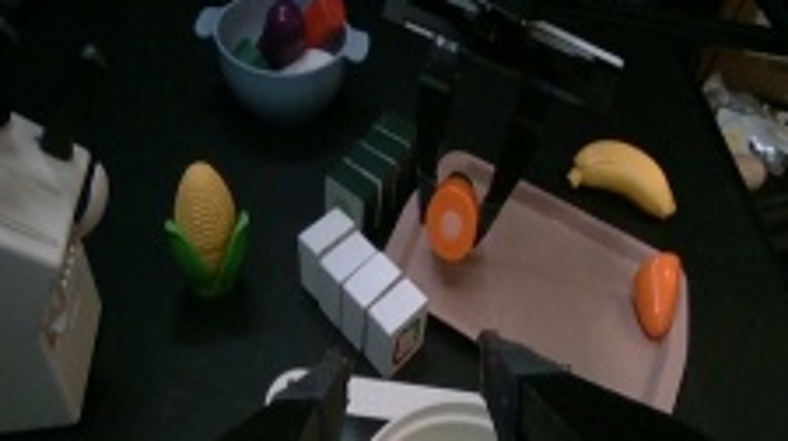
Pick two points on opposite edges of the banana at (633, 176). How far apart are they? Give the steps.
Physical size ≈ 9.0 cm
Edges: (578, 156), (671, 190)
Size in pixels = √((671 - 578)² + (190 - 156)²) = 99 px
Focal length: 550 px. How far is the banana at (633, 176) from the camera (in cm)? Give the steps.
Distance from the camera = focal length × physical size / size in pixels = 550 × 9.0 / 99 = 50.0 cm
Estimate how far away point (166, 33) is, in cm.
61.4
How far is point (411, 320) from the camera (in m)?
0.366
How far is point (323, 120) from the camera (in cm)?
55.4
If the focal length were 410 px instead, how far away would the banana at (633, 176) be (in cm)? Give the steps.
Distance from the camera = focal length × physical size / size in pixels = 410 × 9.0 / 99 = 37.3 cm
